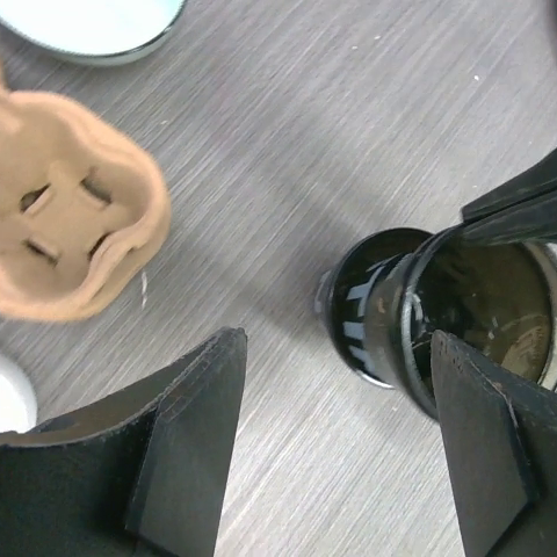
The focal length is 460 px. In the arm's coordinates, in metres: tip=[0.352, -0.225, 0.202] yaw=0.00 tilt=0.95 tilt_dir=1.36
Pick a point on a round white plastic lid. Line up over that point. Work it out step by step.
Round white plastic lid: pixel (5, 395)
Spot straight below the gripper: (267, 317)
Error right in the picture ~ -0.153 m
Error up in the picture ~ -0.043 m
Picture right, in the arm's axes = (cos(yaw), sin(yaw)) = (cos(0.00), sin(0.00)) = (1.000, 0.000)
Picture up, in the arm's axes = (-sin(yaw), cos(yaw)) = (0.000, 1.000)
Move = error right * picture right + error up * picture up = -0.153 * (1.000, 0.000) + (-0.043) * (0.000, 1.000) = (-0.153, -0.043) m
Target = tip + move = (0.352, -0.225) + (-0.153, -0.043) = (0.199, -0.268) m
Distance to move = sqrt((-0.153)**2 + (-0.043)**2) = 0.159 m
Lined up before moving (within 0.02 m)? 0.159 >= 0.02, so no
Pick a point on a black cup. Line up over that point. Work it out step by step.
Black cup: pixel (498, 296)
Spot straight below the gripper: (267, 317)
Error right in the picture ~ 0.094 m
Error up in the picture ~ 0.014 m
Picture right, in the arm's axes = (cos(yaw), sin(yaw)) = (cos(0.00), sin(0.00)) = (1.000, 0.000)
Picture up, in the arm's axes = (-sin(yaw), cos(yaw)) = (0.000, 1.000)
Move = error right * picture right + error up * picture up = 0.094 * (1.000, 0.000) + 0.014 * (0.000, 1.000) = (0.094, 0.014) m
Target = tip + move = (0.352, -0.225) + (0.094, 0.014) = (0.446, -0.211) m
Distance to move = sqrt(0.094**2 + 0.014**2) = 0.095 m
Lined up before moving (within 0.02 m)? 0.095 >= 0.02, so no
